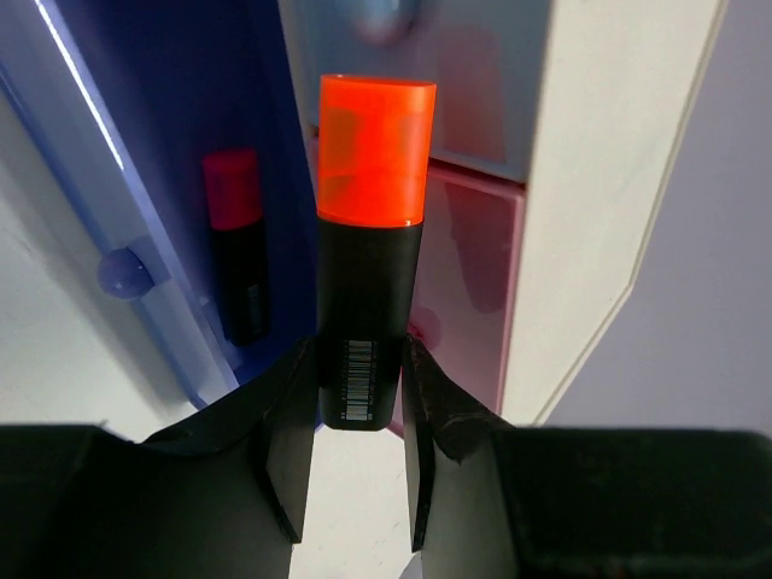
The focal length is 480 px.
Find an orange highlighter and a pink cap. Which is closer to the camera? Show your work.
Orange highlighter: at (374, 120), depth ~ 9.9 cm
Pink cap: at (232, 183), depth ~ 21.5 cm
Depths: 9.9 < 21.5
Closer to the camera: orange highlighter
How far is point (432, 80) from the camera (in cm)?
11.6
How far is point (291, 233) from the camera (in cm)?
27.4
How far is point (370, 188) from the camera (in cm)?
10.7
